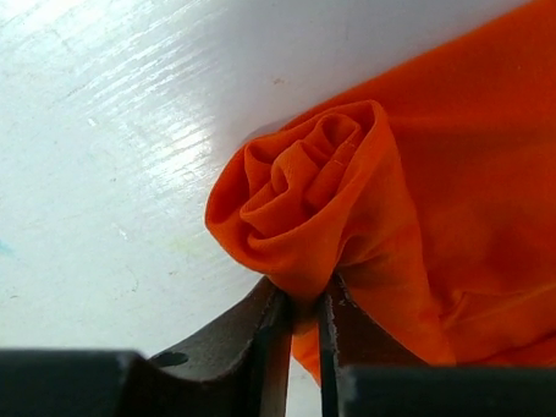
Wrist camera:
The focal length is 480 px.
**Work out how far left or right the orange cloth at (507, 195) is from the claw.**
Right 6.2 cm.

**How far must the jaws travel forward to reach the level of the orange cloth at (507, 195)?**
~1.8 cm.

